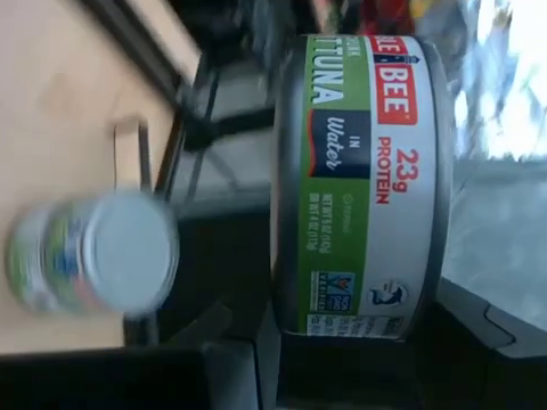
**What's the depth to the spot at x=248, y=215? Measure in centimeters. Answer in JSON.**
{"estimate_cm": 154.2}

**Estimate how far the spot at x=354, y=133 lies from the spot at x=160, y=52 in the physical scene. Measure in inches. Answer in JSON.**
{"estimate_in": 25.8}

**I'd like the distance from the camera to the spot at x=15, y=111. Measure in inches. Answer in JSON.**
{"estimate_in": 10.2}

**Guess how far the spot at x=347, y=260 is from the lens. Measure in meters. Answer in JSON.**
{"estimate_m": 0.073}

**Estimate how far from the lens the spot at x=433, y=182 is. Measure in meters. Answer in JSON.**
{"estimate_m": 0.069}

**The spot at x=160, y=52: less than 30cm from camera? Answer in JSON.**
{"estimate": false}

